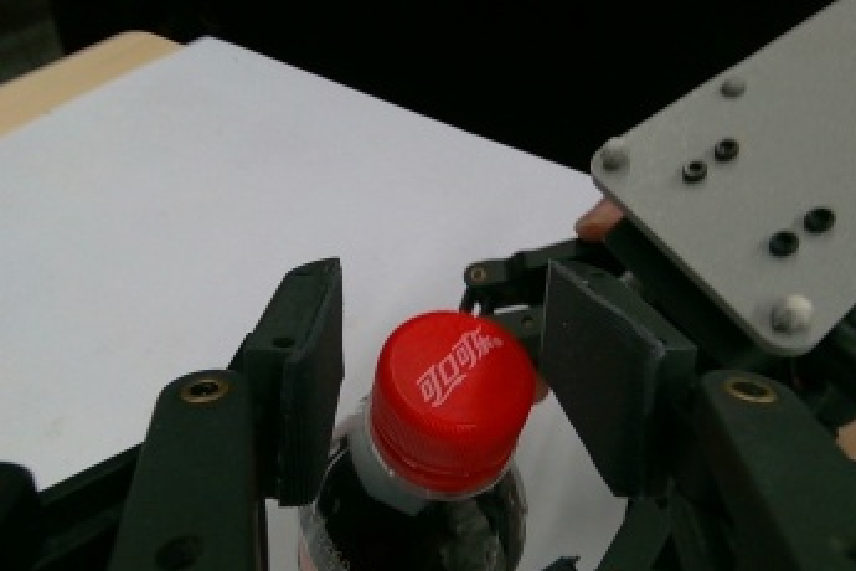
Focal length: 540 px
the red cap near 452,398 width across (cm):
3
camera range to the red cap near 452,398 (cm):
11
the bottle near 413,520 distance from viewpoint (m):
0.13
